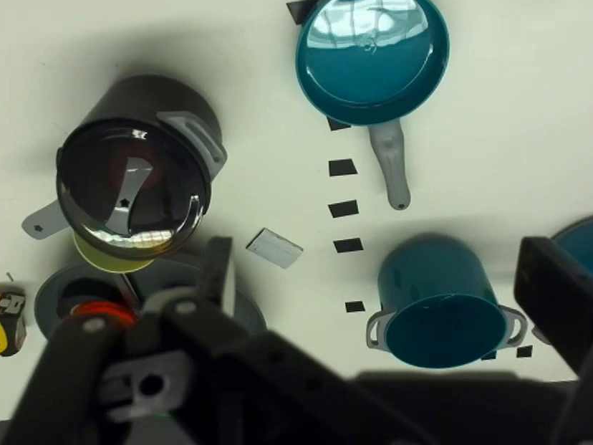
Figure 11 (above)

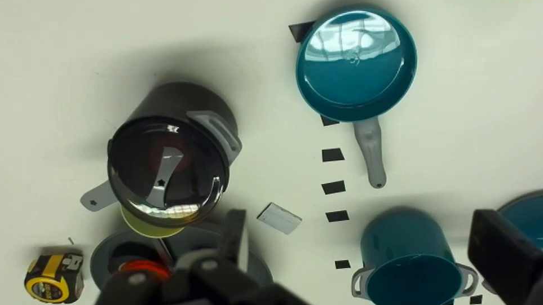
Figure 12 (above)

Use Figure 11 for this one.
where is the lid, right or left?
Left

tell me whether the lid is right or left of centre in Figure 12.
Left

